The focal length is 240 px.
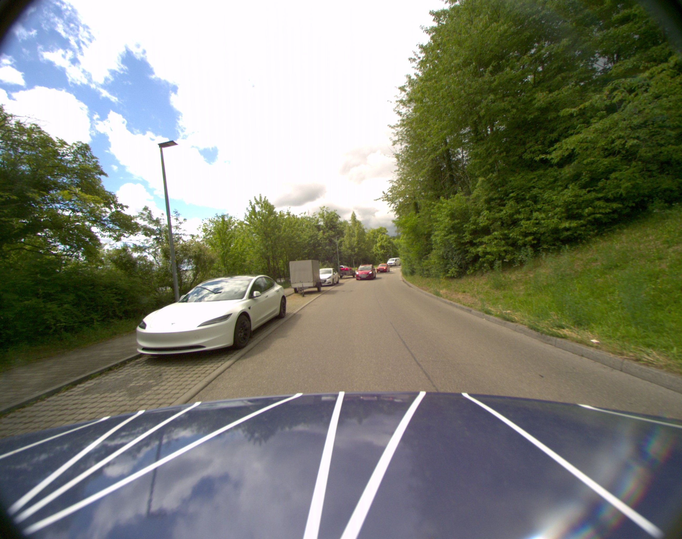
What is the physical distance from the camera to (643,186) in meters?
6.32

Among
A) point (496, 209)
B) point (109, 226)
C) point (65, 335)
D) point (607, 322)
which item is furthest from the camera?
point (496, 209)

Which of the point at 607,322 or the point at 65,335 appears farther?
the point at 65,335

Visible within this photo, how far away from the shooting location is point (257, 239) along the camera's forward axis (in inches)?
910

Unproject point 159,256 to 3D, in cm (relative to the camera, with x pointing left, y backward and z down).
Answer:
(819, -1074, -68)

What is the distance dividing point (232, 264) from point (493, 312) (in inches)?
566

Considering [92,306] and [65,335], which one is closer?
[65,335]

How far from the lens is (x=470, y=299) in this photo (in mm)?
8434

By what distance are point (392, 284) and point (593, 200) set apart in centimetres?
1411

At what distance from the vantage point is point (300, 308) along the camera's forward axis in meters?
10.2

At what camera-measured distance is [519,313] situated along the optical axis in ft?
20.1

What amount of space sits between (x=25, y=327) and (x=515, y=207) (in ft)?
45.2

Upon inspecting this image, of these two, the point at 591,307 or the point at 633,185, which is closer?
the point at 591,307

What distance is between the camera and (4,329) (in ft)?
15.8

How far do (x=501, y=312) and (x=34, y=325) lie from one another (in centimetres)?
1111

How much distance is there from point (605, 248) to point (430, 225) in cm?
859

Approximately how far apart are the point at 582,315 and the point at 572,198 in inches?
175

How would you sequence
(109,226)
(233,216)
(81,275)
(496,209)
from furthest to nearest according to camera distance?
(233,216) → (496,209) → (109,226) → (81,275)

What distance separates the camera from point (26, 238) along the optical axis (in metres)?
6.17

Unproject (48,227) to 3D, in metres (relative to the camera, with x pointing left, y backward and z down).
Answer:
(7.88, -6.42, -1.20)

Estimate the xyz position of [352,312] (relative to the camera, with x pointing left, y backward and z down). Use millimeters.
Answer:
(-370, -9015, 1511)

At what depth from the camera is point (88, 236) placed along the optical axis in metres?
6.17

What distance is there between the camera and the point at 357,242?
35.8m
